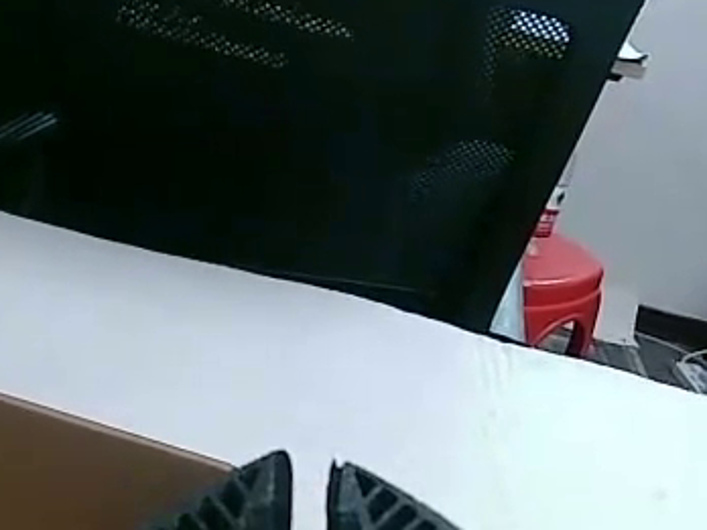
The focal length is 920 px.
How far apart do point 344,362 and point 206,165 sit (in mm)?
224

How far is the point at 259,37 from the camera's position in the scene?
1.805ft

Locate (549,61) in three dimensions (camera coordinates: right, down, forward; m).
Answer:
(0.110, -0.114, 0.533)

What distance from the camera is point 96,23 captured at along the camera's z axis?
559 mm

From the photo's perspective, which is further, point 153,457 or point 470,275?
point 470,275

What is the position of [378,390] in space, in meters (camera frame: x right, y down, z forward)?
(0.011, 0.056, 0.409)

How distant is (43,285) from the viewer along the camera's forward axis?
0.432 m

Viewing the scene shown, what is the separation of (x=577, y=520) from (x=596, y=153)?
1.544m

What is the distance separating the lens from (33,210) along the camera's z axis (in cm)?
63.4

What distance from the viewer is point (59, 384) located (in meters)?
0.367

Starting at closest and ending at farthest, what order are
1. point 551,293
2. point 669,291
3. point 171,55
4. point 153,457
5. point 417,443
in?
1. point 153,457
2. point 417,443
3. point 171,55
4. point 551,293
5. point 669,291

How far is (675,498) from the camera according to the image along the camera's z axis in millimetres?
381

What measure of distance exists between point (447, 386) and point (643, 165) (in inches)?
59.09

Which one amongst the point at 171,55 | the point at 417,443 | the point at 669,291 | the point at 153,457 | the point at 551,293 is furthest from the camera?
the point at 669,291

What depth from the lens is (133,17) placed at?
0.554 metres

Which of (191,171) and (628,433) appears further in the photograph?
(191,171)

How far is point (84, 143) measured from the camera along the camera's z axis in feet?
1.976

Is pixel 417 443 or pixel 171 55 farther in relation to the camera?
pixel 171 55

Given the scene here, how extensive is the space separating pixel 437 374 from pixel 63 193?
32.0 cm

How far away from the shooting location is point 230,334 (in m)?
0.426

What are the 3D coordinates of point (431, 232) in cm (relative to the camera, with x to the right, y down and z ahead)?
(5.0, -2.1, 60.1)

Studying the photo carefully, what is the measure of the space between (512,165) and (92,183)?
27.6 cm

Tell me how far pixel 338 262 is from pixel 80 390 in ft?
0.910
